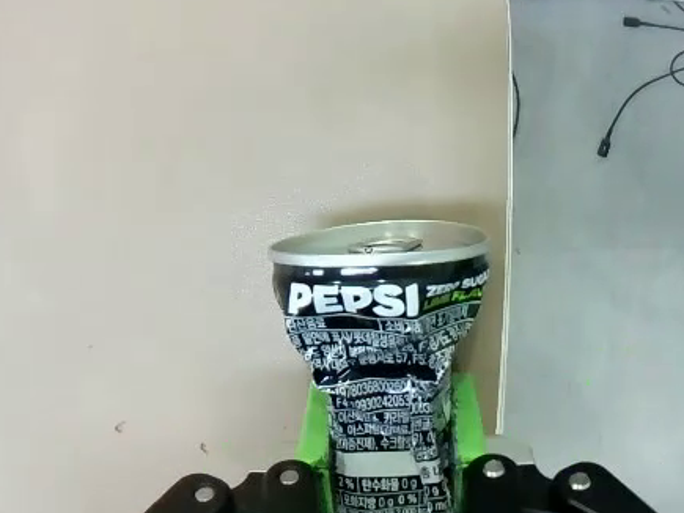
depth reading for the black Pepsi can at (379, 381) (cm) = 11.3
more distant: the spot at (169, 183) or the spot at (481, 249) = spot at (169, 183)
front-most of the spot at (516, 389), the spot at (274, 36) = spot at (274, 36)
3D dist the spot at (481, 249) to the black Pepsi can at (379, 381) (cm) = 3.4
